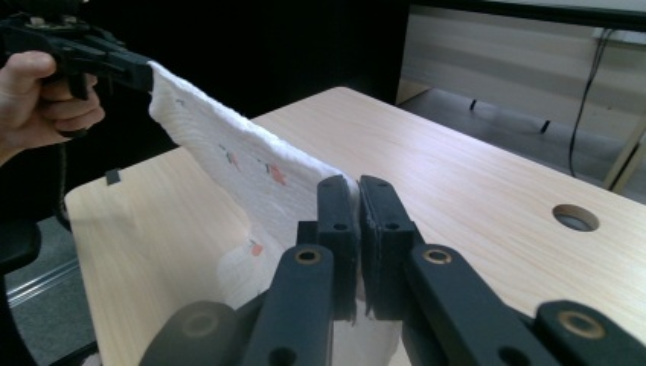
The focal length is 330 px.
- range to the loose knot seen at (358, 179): Loose knot not found
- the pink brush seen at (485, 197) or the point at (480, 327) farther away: Not in the image
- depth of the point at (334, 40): 41.2 inches
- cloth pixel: (227, 153)
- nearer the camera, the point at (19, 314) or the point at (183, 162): The point at (183, 162)
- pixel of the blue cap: Not in frame
